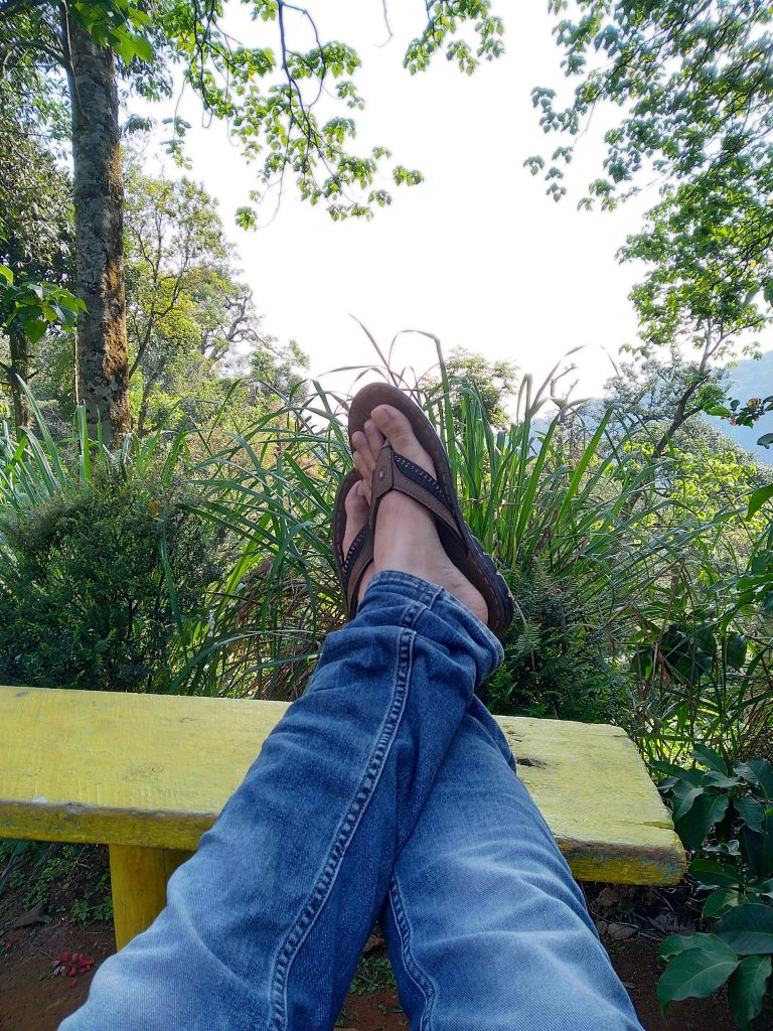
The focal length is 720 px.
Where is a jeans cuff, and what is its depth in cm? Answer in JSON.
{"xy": [436, 606], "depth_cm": 71.8}
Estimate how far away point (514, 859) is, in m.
0.563
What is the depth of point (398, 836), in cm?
60.3
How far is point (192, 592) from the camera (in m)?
1.040
